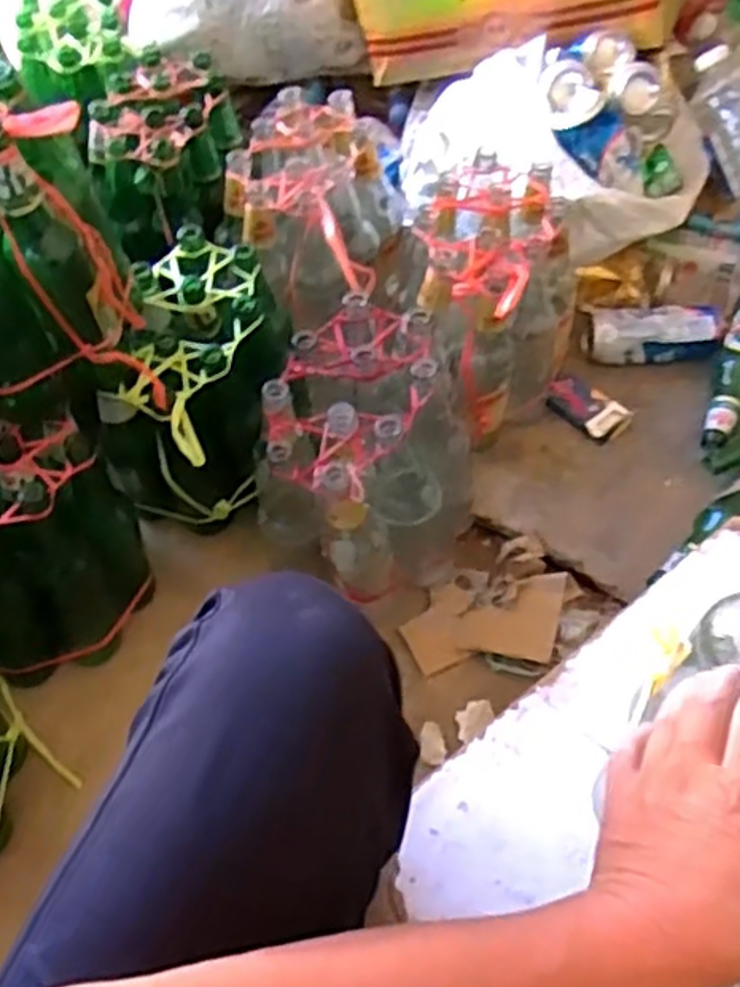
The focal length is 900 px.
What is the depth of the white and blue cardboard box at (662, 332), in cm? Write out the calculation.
Edge pixels: (587, 338), (720, 332)
True size ≈ 17.2 cm
Size in pixels = sqrt((720 - 587)^2 + (338 - 332)^2) = 133 px
Depth = focal length * true size / size in pixels = 900 * 17.2 / 133 = 116.4 cm
